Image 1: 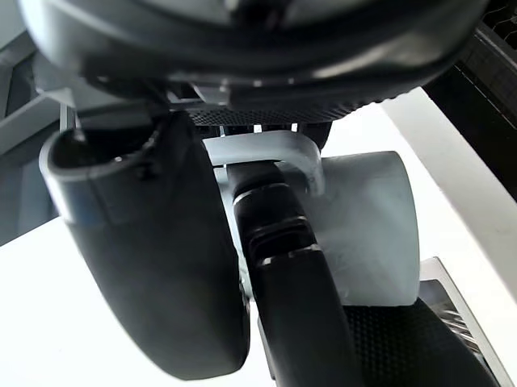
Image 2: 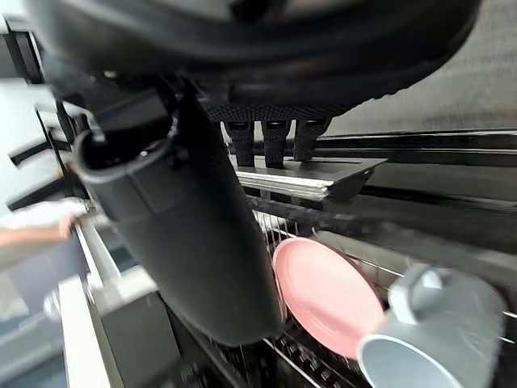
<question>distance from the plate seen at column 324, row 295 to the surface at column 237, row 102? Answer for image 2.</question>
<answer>Roughly 36.9 centimetres in a straight line.</answer>
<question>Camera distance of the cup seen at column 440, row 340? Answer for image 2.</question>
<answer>16.3 centimetres, roughly.</answer>
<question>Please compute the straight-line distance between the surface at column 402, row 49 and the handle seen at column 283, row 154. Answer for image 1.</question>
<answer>Close to 3.8 centimetres.</answer>
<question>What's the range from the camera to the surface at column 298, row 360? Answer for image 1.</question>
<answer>I'd estimate 6.0 centimetres.</answer>
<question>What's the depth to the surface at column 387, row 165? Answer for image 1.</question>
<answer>The depth is 8.8 centimetres.</answer>
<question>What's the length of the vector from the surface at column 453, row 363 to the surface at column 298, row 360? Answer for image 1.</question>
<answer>4.6 centimetres</answer>
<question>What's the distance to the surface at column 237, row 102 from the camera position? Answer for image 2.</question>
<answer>It's 6.2 centimetres away.</answer>
